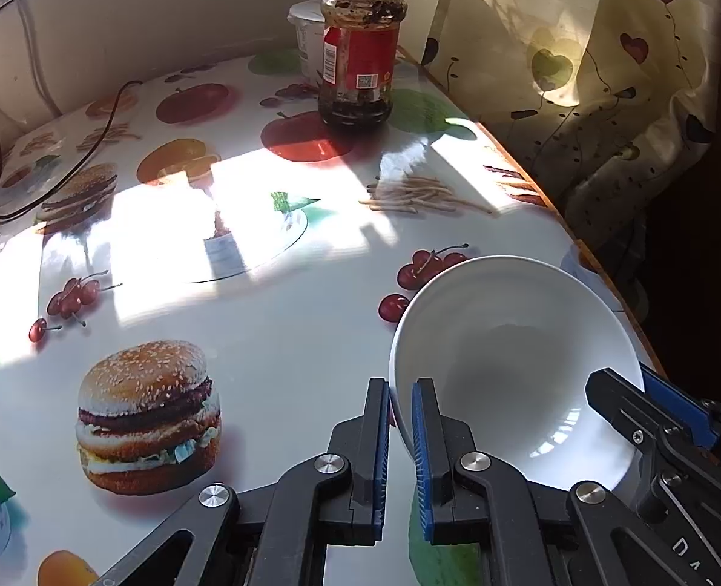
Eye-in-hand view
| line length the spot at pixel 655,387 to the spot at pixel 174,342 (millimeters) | 243 |
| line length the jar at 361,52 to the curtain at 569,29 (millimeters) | 240 |
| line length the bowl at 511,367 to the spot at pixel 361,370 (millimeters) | 75 |
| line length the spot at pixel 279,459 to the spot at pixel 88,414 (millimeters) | 117 |
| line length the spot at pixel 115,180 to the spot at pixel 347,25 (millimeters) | 226 |
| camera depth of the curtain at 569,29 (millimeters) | 271 |
